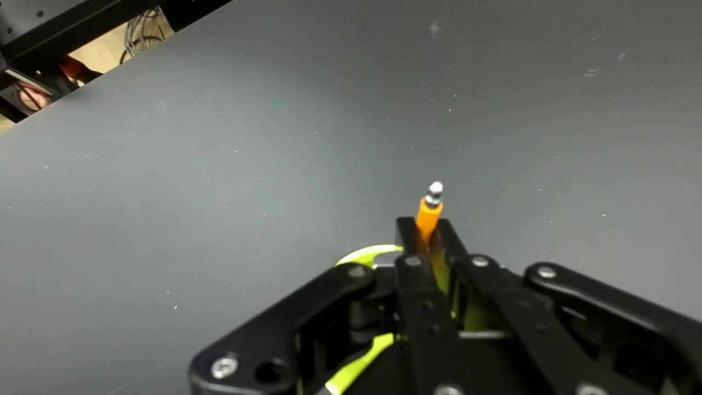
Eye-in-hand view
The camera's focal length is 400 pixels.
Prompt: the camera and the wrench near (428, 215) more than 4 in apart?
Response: yes

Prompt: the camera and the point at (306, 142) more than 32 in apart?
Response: no

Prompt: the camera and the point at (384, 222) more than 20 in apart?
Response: no

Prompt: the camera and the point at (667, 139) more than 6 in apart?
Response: yes

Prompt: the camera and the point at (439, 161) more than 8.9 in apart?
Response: yes

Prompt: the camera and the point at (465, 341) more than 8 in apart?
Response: no

